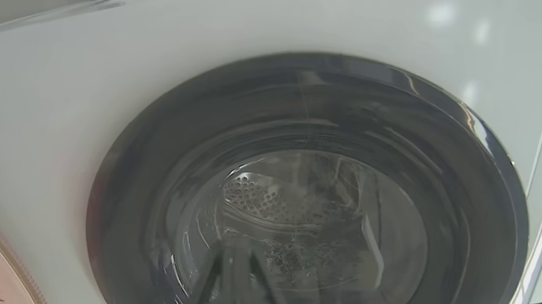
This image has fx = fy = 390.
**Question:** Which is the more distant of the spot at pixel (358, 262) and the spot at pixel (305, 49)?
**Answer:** The spot at pixel (358, 262).

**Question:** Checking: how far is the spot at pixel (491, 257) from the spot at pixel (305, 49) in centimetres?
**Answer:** 28 cm.

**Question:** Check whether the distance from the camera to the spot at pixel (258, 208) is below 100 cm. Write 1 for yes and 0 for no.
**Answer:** 1

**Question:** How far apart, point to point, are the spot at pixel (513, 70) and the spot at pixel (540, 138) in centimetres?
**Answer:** 8 cm.

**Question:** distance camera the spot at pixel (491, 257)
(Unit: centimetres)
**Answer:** 40 cm.

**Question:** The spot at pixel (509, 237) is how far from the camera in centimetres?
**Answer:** 39 cm.

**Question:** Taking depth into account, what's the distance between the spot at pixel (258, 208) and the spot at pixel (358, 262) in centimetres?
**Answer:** 15 cm.

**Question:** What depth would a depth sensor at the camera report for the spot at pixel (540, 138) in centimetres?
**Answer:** 40 cm.

